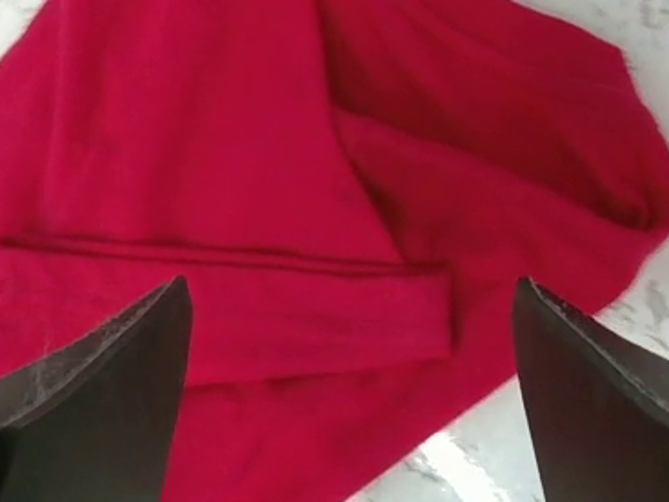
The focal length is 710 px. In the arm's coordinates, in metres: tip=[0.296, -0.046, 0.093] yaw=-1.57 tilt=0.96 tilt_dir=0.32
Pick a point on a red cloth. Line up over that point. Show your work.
Red cloth: at (262, 99)
Where the gripper would land: (446, 277)
Error right in the picture ≈ -0.065 m
Error up in the picture ≈ 0.059 m
Picture right, in the arm's axes = (cos(yaw), sin(yaw)) = (cos(-1.57), sin(-1.57)) = (0.001, -1.000)
Picture up, in the arm's axes = (-sin(yaw), cos(yaw)) = (1.000, 0.001)
Move = error right * picture right + error up * picture up = -0.065 * (0.001, -1.000) + 0.059 * (1.000, 0.001) = (0.059, 0.065) m
Target = tip + move = (0.296, -0.046) + (0.059, 0.065) = (0.355, 0.019) m
Length of the move = sqrt(0.059^2 + 0.065^2) = 0.088 m
Lined up already (within 0.02 m)? 0.088 >= 0.02, so no
